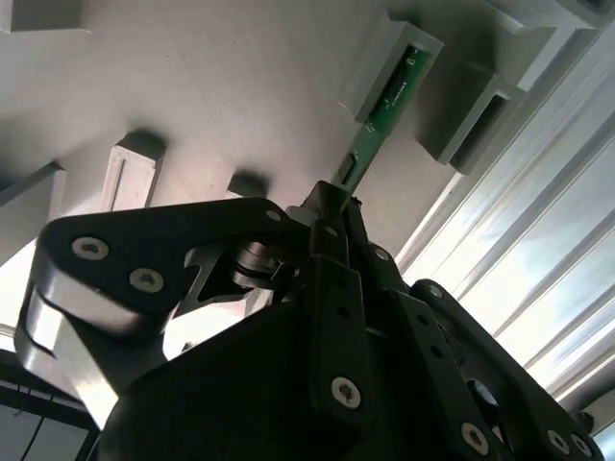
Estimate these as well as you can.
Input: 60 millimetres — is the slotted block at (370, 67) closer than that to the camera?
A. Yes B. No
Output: B. No
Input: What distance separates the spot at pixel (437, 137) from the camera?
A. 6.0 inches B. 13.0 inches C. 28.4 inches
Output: A. 6.0 inches
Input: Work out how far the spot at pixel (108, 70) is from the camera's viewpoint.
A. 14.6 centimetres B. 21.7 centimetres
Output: A. 14.6 centimetres
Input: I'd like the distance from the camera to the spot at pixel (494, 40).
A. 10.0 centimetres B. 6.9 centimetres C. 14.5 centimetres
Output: C. 14.5 centimetres
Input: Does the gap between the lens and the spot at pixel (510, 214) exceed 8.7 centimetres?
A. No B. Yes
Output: B. Yes
